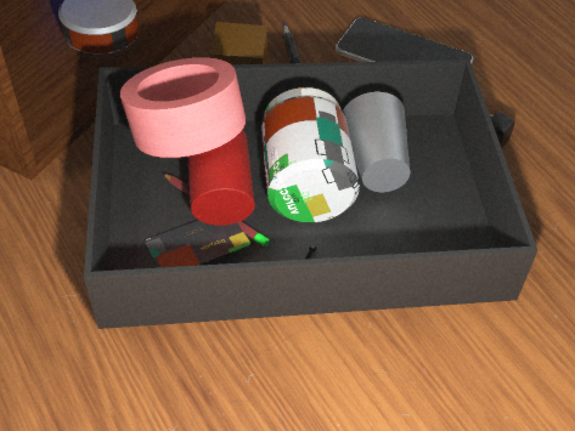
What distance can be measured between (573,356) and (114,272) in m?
0.404

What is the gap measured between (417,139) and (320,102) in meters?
0.147

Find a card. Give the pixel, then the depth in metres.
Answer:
(196, 244), 0.773 metres

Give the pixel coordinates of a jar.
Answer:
(308,156)

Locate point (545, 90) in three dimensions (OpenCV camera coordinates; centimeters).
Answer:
(30.4, -14.8, 95.3)

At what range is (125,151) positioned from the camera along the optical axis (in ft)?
2.827

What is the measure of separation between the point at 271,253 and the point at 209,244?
58 mm

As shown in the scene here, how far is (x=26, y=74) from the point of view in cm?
92.3

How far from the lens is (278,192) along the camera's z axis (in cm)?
76.0

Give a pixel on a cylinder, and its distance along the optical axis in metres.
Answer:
(221, 183), 0.744 metres

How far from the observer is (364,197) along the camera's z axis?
0.829 metres

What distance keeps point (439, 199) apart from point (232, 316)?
0.823 ft

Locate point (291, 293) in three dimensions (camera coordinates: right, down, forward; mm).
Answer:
(3, 67, 709)

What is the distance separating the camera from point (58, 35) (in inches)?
38.18

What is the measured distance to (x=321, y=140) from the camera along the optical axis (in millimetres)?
757

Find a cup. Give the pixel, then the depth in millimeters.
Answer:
(378, 140), 797 millimeters

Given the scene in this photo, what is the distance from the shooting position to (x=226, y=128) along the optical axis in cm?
75.4

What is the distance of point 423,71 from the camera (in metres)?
0.865
